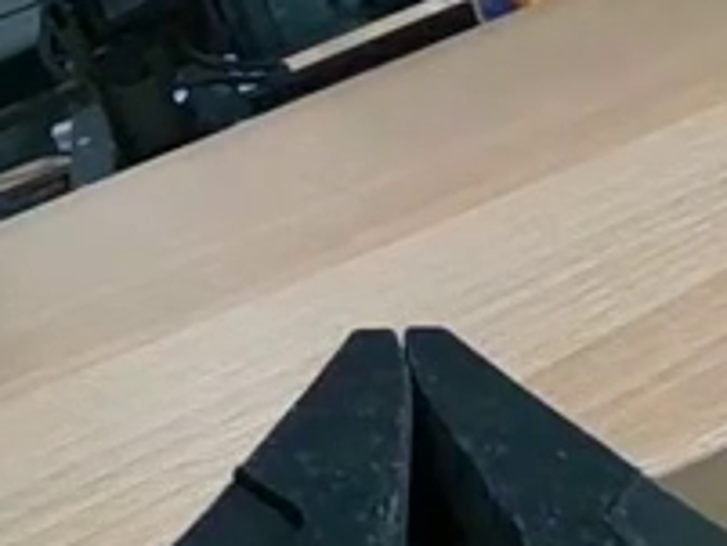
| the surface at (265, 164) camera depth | 10.8in |
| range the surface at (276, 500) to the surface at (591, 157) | 6.1in |
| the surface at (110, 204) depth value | 11.2in |
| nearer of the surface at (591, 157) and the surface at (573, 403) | The surface at (573, 403) |
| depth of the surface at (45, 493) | 6.9in |
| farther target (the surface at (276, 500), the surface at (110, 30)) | The surface at (110, 30) |
